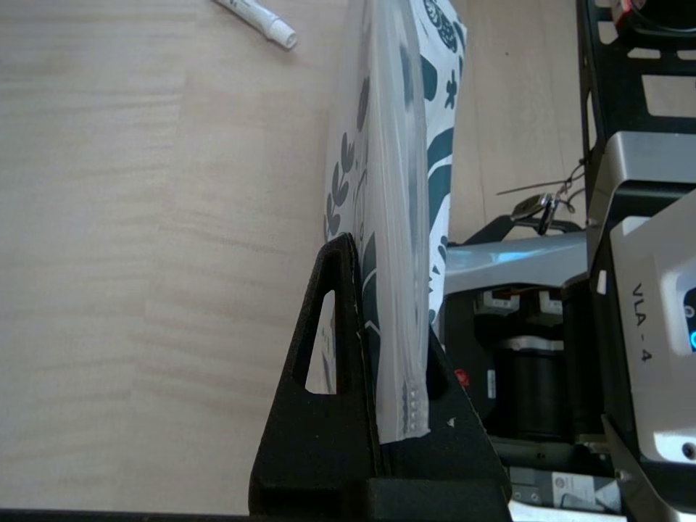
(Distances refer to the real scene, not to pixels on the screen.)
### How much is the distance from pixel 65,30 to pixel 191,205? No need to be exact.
14 centimeters

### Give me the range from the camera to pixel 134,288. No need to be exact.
20 centimeters

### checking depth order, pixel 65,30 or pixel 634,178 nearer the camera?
Pixel 65,30

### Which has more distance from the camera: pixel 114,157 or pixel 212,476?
Pixel 114,157

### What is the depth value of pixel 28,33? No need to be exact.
25 centimeters

